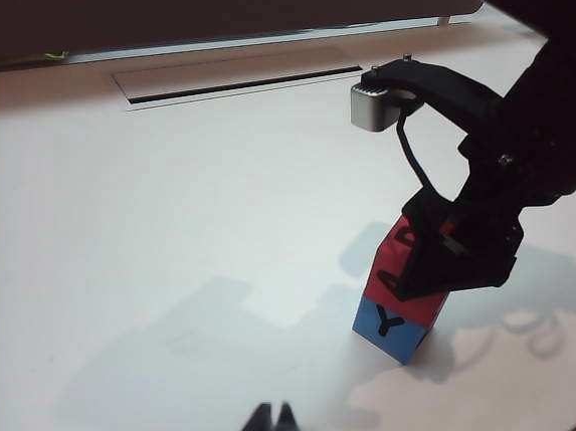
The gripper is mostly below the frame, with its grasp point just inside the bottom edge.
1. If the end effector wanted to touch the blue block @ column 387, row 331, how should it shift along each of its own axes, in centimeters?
Right: 6 centimeters, then down: 15 centimeters, then forward: 20 centimeters
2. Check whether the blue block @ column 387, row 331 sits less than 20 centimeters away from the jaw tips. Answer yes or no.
No
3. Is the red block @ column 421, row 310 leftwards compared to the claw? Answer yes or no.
No
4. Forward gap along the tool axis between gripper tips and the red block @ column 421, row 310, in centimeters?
Roughly 18 centimeters
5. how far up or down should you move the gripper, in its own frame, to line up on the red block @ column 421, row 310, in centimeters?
Down: 11 centimeters
